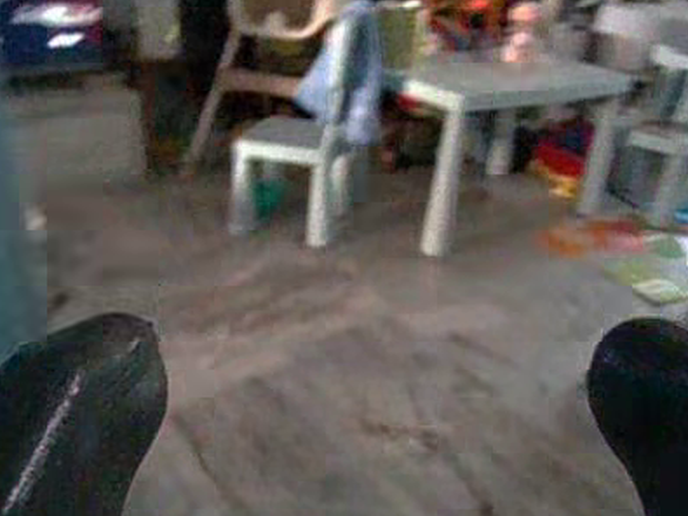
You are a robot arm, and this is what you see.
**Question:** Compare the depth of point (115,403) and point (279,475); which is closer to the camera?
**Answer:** Point (115,403)

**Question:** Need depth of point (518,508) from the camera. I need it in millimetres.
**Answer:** 1130 millimetres

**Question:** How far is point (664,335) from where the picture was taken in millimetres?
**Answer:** 97 millimetres

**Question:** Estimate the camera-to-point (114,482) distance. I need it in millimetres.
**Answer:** 85 millimetres

